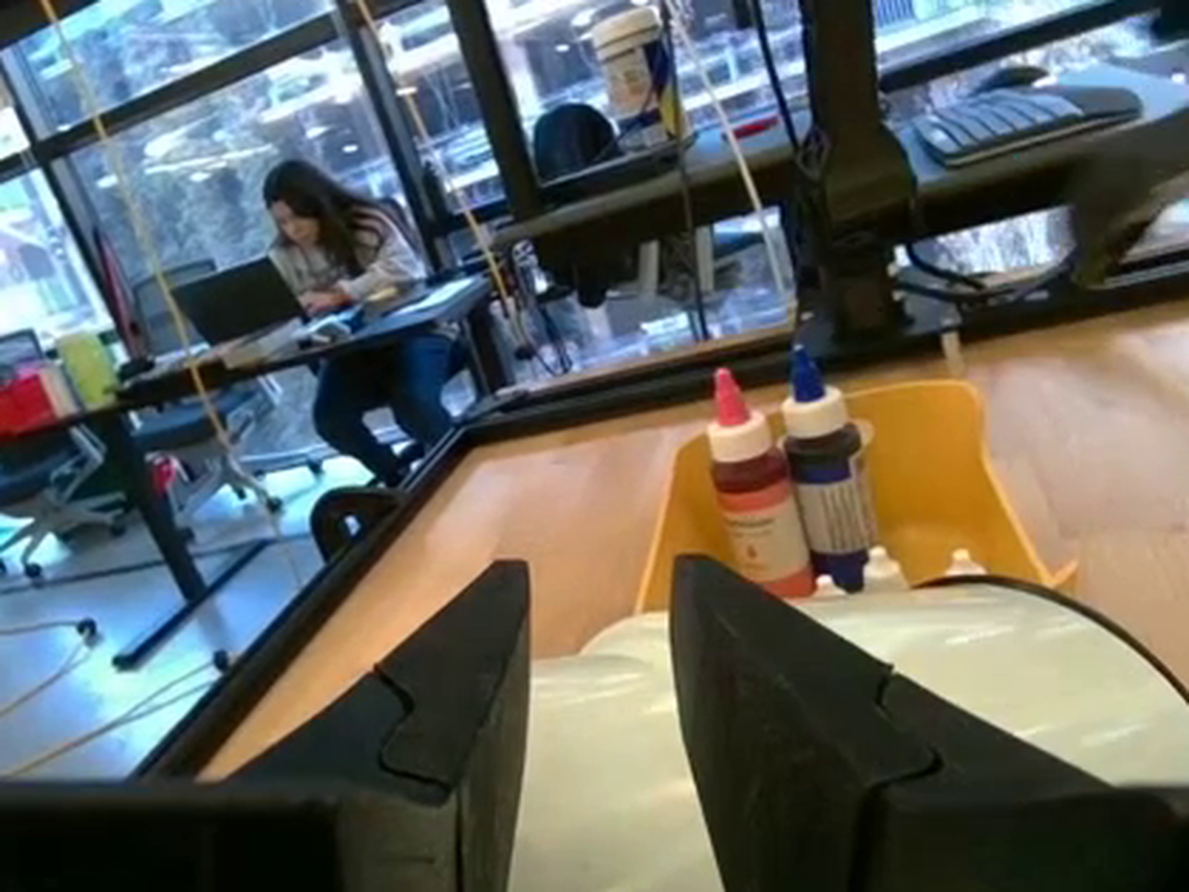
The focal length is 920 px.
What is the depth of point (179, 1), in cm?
345.6
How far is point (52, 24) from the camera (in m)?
3.459
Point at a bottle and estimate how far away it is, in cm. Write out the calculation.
Pixel: (751, 477)
Opposite edges: (716, 495), (787, 475)
Apparent span = √((787 - 716)² + (495 - 475)²) = 74 px
Actual span ≈ 3.5 cm
Depth = focal length · actual span / apparent span = 920 · 3.5 / 74 = 43.5 cm
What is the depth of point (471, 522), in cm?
73.3
